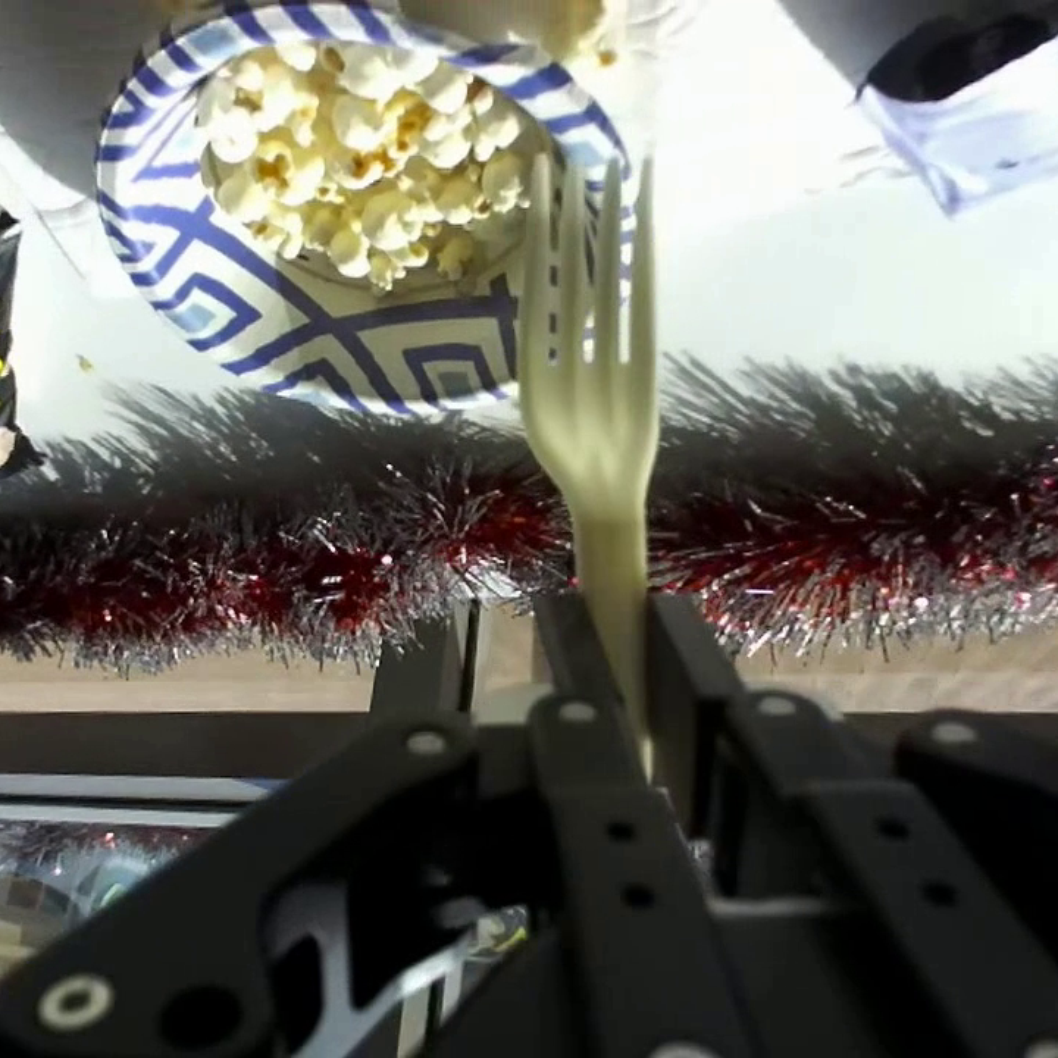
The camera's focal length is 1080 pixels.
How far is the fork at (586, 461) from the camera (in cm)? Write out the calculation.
Actual size ≈ 1.9 cm
Edges: (538, 462), (654, 460)
Apparent size = √((654 - 538)² + (462 - 460)²) = 116 px
Depth = focal length · actual size / apparent size = 1080 · 1.9 / 116 = 17.7 cm
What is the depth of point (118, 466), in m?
0.496
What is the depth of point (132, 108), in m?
0.265
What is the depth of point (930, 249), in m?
0.333
